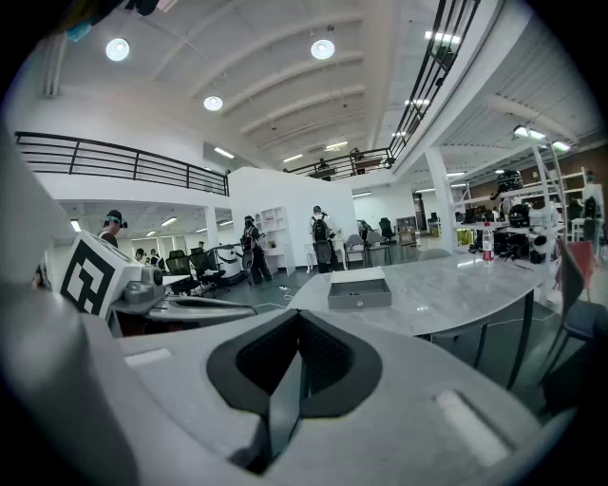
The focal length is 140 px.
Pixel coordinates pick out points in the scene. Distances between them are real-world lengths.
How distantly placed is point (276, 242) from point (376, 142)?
613.7cm

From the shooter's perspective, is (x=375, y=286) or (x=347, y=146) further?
(x=347, y=146)

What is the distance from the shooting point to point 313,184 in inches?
148.85

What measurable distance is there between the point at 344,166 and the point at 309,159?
101.28 inches

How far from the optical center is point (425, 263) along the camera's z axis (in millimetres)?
765

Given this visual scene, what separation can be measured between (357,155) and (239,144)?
4.98 meters

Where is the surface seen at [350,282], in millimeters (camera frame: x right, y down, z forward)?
(213, 191, 613)

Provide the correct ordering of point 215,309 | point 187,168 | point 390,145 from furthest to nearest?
1. point 390,145
2. point 187,168
3. point 215,309

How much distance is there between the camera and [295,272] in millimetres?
3844

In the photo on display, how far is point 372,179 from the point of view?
4.62 meters

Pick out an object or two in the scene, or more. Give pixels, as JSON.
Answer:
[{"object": "box", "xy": [359, 292]}]

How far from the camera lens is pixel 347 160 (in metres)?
5.05

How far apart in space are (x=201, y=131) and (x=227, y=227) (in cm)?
378.6

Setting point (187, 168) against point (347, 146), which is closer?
point (187, 168)

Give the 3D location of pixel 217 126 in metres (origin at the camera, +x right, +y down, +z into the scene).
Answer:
(-3.349, -4.448, 4.253)

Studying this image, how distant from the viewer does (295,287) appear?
281.6 centimetres

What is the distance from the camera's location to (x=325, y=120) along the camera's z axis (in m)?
5.26

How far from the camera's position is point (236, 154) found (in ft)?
17.02
